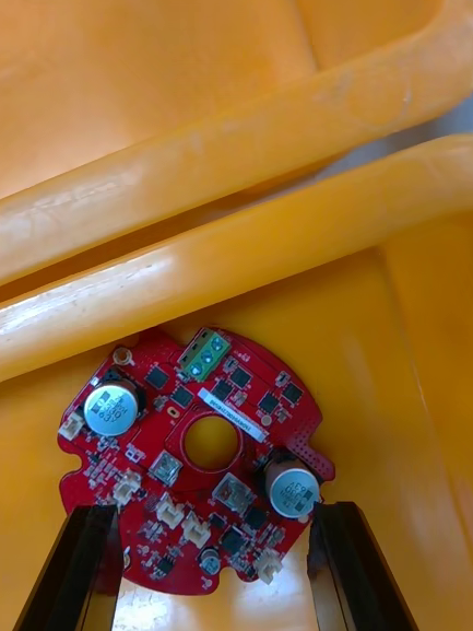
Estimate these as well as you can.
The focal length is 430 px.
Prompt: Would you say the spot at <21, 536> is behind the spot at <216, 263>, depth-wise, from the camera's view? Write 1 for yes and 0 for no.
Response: 1

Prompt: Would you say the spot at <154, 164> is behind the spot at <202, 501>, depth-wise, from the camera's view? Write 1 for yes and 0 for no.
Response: 0

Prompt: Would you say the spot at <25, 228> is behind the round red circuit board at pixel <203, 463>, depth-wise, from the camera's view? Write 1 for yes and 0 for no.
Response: 0

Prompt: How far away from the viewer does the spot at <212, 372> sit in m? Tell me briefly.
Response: Approximately 0.147 m.

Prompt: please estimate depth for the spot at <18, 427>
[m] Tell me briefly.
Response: Somewhere near 0.151 m.

